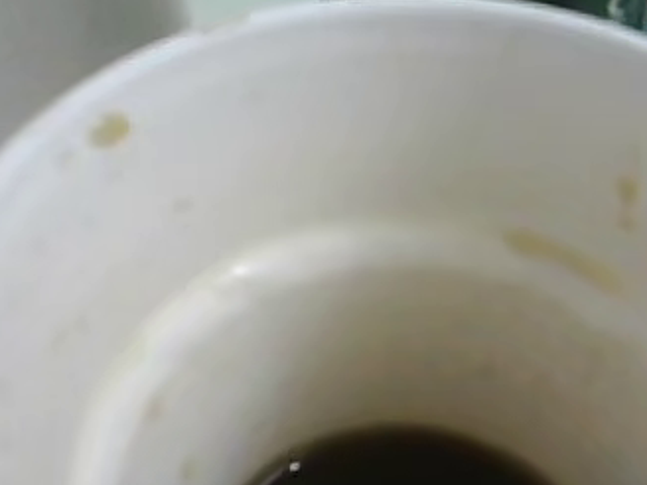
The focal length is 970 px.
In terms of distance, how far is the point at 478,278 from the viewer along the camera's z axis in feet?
0.342

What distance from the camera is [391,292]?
106 mm

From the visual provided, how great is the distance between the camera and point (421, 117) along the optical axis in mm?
95

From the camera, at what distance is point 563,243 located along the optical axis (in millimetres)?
99

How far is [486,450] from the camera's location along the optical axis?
12.0 cm

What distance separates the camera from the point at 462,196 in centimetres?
10.0

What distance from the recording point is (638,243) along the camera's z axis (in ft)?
0.306

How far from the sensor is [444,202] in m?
0.101
